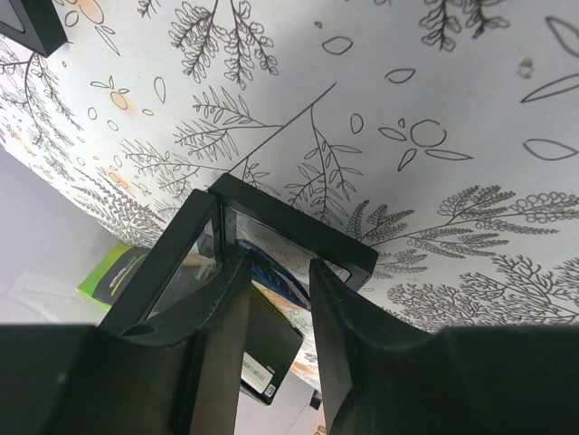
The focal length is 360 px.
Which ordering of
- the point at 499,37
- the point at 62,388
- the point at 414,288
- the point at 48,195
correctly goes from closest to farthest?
1. the point at 62,388
2. the point at 499,37
3. the point at 414,288
4. the point at 48,195

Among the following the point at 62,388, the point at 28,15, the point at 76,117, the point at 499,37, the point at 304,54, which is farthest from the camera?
the point at 76,117

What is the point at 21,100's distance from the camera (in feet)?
0.611

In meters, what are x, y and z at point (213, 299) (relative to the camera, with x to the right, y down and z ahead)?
(-0.018, 0.021, 0.095)

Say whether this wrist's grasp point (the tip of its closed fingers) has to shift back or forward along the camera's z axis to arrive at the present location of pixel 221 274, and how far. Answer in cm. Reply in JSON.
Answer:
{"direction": "back", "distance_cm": 3.1}

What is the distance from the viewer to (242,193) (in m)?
0.137

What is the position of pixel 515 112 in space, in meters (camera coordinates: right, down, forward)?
(0.047, -0.022, 0.070)

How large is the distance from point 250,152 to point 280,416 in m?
0.386

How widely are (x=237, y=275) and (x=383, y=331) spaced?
5.7 centimetres

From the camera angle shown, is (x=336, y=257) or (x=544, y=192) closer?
(x=544, y=192)

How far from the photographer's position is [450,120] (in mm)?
78

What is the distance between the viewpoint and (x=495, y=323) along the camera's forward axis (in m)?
0.130

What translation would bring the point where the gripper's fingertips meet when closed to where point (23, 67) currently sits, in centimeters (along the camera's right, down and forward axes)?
(-11.5, -8.7, 0.8)

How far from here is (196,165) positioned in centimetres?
14.8

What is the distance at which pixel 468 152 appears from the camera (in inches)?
3.23

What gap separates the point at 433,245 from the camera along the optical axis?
4.46 inches

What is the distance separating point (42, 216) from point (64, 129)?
15.5 cm

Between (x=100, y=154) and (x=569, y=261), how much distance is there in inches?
8.01

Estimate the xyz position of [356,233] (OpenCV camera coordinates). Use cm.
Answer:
(2.7, 0.5, 12.9)

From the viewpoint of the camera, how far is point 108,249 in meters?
0.329

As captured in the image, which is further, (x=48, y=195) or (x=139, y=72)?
(x=48, y=195)

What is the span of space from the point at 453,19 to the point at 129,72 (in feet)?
0.338

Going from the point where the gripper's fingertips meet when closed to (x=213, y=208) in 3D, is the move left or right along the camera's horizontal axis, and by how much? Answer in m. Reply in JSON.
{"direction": "left", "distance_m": 0.026}

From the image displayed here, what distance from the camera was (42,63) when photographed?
0.146 meters

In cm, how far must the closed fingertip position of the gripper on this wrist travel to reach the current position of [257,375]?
11.3

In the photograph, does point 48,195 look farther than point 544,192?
Yes

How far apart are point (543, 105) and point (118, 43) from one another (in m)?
0.118
